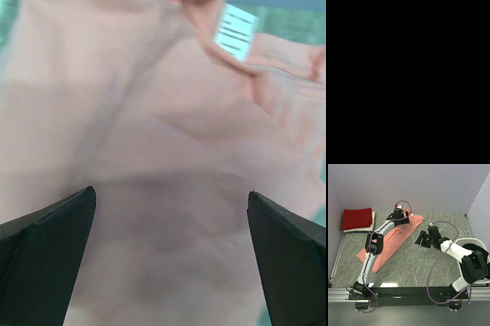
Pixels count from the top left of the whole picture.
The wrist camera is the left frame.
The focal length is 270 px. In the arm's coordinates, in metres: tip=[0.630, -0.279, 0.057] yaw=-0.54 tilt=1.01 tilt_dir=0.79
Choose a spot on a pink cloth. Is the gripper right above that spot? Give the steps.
Pink cloth: pixel (169, 136)
Going straight down, the gripper lands at: (157, 194)
Error right in the image ≈ 0.007 m
Error up in the image ≈ 0.039 m
Image right, in the arm's axes = (cos(yaw), sin(yaw)) = (cos(-0.54), sin(-0.54)) = (0.858, -0.514)
Image up, in the arm's axes = (-sin(yaw), cos(yaw)) = (0.514, 0.858)
Move = error right × image right + error up × image up = 0.007 × (0.858, -0.514) + 0.039 × (0.514, 0.858) = (0.026, 0.030) m
Target = tip + move = (0.630, -0.279) + (0.026, 0.030) = (0.656, -0.249) m
Distance to move = √(0.026² + 0.030²) = 0.040 m
Lined up (within 0.02 m)? 0.040 ≥ 0.02, so no
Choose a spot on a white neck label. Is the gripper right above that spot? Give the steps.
White neck label: pixel (236, 31)
Going straight down, the gripper lands at: (157, 194)
Error right in the image ≈ 0.055 m
Error up in the image ≈ 0.120 m
Image right, in the arm's axes = (cos(yaw), sin(yaw)) = (cos(-0.54), sin(-0.54)) = (0.858, -0.514)
Image up, in the arm's axes = (-sin(yaw), cos(yaw)) = (0.514, 0.858)
Move = error right × image right + error up × image up = 0.055 × (0.858, -0.514) + 0.120 × (0.514, 0.858) = (0.109, 0.075) m
Target = tip + move = (0.630, -0.279) + (0.109, 0.075) = (0.739, -0.204) m
Distance to move = √(0.109² + 0.075²) = 0.132 m
Lined up (within 0.02 m)? 0.132 ≥ 0.02, so no
